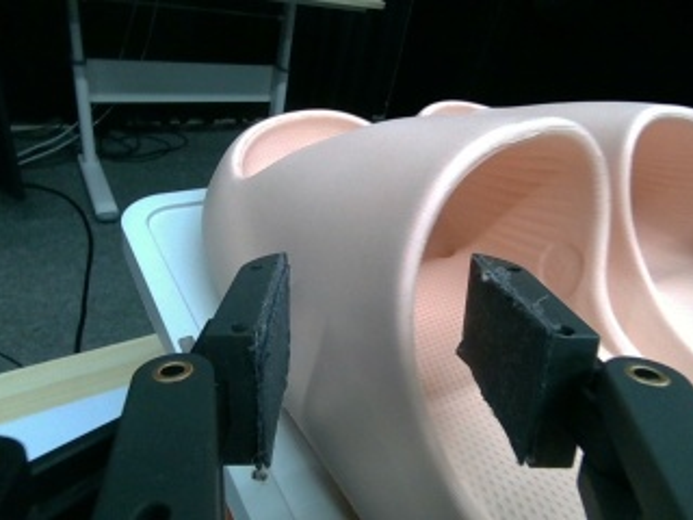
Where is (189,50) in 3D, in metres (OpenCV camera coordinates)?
(-0.627, -0.834, 1.858)

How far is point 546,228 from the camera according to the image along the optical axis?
0.149 metres

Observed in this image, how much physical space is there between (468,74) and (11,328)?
142.4 cm

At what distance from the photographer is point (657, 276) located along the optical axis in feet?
0.611

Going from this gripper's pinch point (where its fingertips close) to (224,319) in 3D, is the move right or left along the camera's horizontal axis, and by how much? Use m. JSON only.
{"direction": "left", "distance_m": 0.027}

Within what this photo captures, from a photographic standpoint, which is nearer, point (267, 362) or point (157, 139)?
point (267, 362)

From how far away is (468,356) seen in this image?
0.096 metres

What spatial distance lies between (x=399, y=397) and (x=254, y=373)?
0.117 feet

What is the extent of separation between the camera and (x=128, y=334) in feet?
3.952

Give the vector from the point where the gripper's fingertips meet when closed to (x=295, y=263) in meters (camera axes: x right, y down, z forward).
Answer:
(-0.020, -0.007, 0.001)

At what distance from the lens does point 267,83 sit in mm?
1907

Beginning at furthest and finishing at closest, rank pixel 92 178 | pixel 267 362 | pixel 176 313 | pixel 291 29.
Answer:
pixel 291 29, pixel 92 178, pixel 176 313, pixel 267 362

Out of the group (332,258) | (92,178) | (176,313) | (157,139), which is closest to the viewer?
(332,258)

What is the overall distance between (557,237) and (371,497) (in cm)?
9.5

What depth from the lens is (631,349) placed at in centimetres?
13.4

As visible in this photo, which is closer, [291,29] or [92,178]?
[92,178]

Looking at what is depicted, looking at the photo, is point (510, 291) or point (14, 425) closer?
point (510, 291)

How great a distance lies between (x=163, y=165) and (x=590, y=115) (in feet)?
6.247

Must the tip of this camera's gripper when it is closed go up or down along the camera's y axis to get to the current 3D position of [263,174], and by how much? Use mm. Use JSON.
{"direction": "up", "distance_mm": 35}

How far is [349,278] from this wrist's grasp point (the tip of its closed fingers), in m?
0.010

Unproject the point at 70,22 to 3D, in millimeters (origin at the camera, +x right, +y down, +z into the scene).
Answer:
(-840, -721, 1404)

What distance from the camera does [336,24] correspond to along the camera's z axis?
2252 mm

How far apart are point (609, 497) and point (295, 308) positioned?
6.6 centimetres

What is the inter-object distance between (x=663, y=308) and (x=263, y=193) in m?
0.133

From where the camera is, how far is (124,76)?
1.632m

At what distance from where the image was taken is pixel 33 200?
1532mm

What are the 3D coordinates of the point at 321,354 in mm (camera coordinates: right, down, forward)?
(-6, 22, 110)
